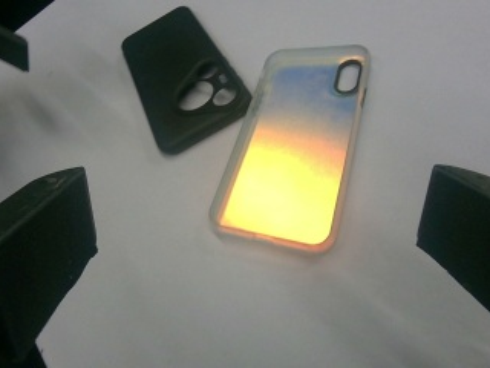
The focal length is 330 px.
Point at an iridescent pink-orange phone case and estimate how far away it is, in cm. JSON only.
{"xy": [299, 154], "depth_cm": 21.0}
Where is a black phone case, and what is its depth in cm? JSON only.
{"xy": [176, 75], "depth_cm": 27.1}
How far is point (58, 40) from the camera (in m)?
0.393
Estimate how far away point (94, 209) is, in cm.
24.2
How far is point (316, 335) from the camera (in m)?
0.156
